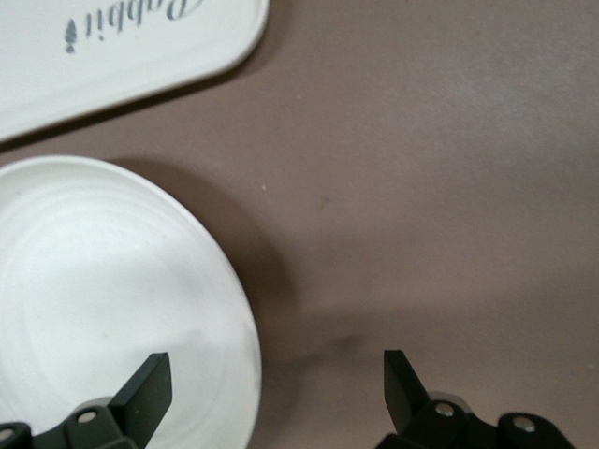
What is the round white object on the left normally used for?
It is normally used for serving or holding food.

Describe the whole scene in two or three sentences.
A round white plate and a white rounded-corner item with dark lettering sit on a plain brownish surface, both partly cut off by the left side of the view. Two black gripper fingers reach in from the bottom edge. The right side of the surface is mostly empty, with soft shadows across it.

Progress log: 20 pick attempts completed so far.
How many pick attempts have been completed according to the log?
The log says 20 pick attempts have been completed.

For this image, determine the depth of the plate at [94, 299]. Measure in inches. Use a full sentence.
The distance between the lens and the plate at [94, 299] is 8 inches.

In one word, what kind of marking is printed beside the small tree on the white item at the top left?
Lettering

